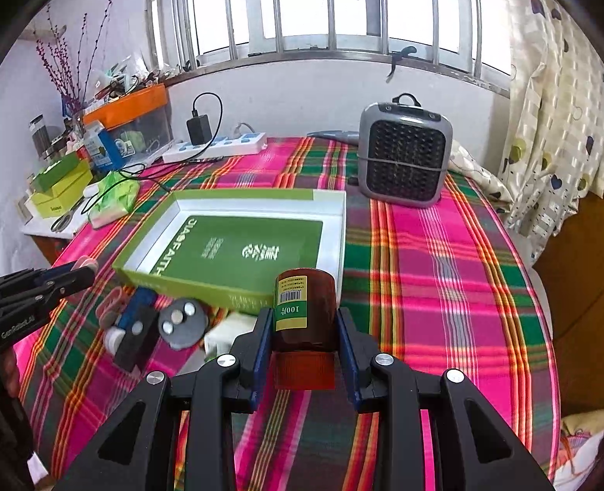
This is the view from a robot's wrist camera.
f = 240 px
Let me know the depth of the grey heater located at (x=405, y=157).

Approximately 252 mm.

How far from the camera would you say the brown pill bottle located at (x=306, y=309) is?

Approximately 100 mm.

In this image, which is closer: the black remote located at (x=138, y=342) or the point at (x=439, y=255)?

The black remote located at (x=138, y=342).

What distance is the round black fob located at (x=183, y=322) from the camera at?

Approximately 175 mm.

From the camera, how far is the point at (x=231, y=245)?

Approximately 259 mm.

At what distance from the camera does the point at (x=415, y=200) appear?

Approximately 281 mm.

How far does the point at (x=398, y=210) lie from the point of view of this shot?

Approximately 295 mm.

